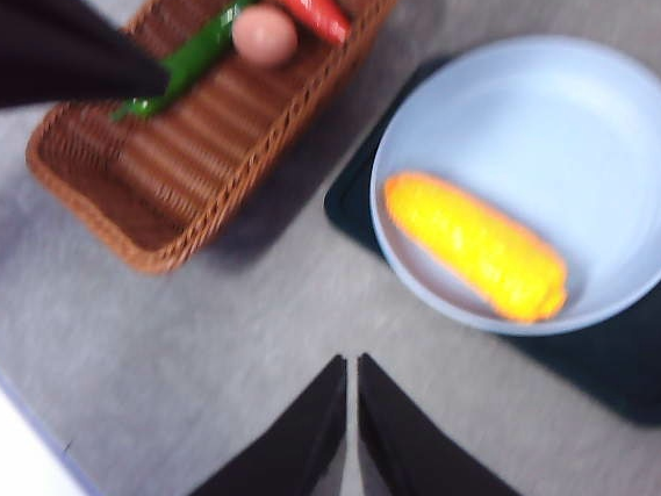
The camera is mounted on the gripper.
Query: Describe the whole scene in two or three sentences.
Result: A brown woven basket holding a green pepper, a red pepper and a brownish egg sits on a grey surface. To its right, a yellow corn cob rests on a pale blue plate, which stands on something flat and dark. Dark gripper parts show at the left and bottom edges.
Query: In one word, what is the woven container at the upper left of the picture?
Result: Basket
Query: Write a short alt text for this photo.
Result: A yellow corn cob lies on a light blue plate beside a brown basket holding peppers and an egg.
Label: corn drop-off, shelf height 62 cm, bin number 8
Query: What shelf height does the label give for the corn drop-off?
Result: The label gives a shelf height of 62 cm.
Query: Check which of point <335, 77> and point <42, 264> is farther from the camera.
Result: point <42, 264>
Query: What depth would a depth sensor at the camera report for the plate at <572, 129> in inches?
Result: approximately 14.1 inches
